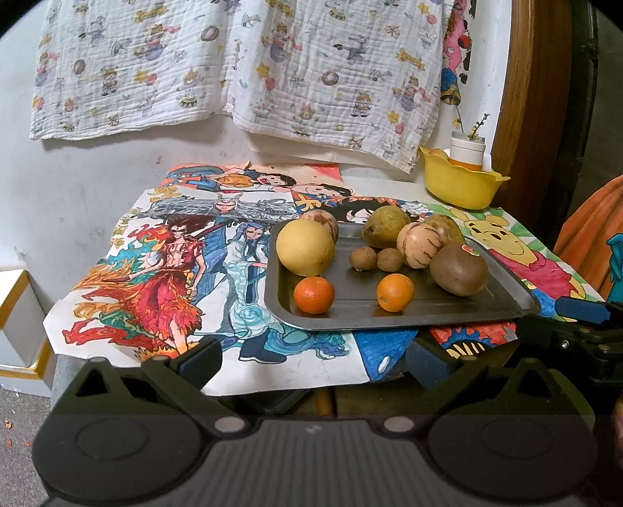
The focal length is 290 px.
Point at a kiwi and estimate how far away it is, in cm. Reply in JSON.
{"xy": [459, 270], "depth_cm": 26.6}
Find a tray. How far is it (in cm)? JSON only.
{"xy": [505, 300], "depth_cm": 29.1}
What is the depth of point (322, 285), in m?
0.24
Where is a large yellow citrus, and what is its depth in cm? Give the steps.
Location: (306, 247)
Opposite edges: (284, 226), (326, 268)
Size in the image = √((326 − 284)² + (268 − 226)²) = 59 px
True size ≈ 5.7 cm
Distance from the camera = focal length × true size ÷ size in the image = 290 × 5.7 ÷ 59 = 28.0 cm
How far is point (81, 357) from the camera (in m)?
0.14
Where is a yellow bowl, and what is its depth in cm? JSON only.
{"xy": [457, 185], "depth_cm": 53.0}
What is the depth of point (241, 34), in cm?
38.9
